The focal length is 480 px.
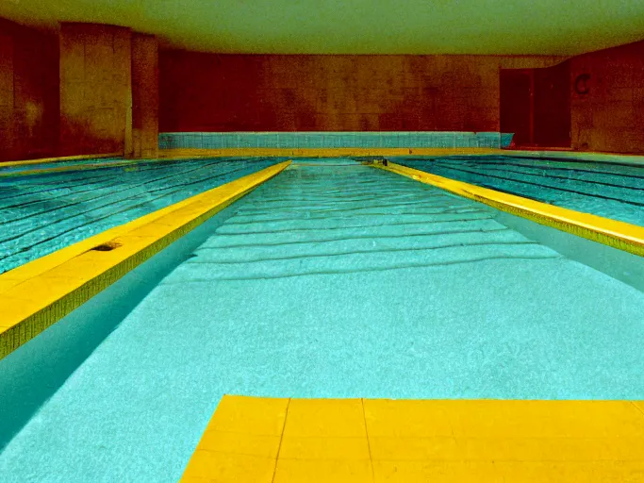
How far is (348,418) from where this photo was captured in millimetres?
782

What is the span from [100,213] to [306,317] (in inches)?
77.8

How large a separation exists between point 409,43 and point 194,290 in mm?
8904

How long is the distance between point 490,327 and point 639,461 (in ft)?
1.89

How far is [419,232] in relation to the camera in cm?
228

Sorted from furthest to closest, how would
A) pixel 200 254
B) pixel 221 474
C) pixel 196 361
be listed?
pixel 200 254 > pixel 196 361 > pixel 221 474

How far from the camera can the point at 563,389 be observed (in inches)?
36.8

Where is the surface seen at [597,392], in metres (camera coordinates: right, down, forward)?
(0.54, 0.29, 0.92)

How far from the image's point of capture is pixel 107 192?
375cm

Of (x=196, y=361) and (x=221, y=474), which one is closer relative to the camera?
(x=221, y=474)

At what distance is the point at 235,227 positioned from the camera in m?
2.61

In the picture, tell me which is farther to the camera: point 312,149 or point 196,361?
point 312,149

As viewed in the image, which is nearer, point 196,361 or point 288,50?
point 196,361

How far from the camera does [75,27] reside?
8.00 metres

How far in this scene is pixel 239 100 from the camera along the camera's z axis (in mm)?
10414

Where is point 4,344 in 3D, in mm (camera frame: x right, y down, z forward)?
(-580, 188, 884)

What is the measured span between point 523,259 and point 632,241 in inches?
14.6

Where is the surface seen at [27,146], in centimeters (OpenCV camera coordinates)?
(-528, -170, 869)

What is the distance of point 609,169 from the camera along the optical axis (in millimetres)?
5285

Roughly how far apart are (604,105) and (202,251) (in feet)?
33.0

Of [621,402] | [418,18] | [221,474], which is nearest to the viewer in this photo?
[221,474]

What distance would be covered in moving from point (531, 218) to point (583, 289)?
0.81m

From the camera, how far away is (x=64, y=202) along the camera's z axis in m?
3.16
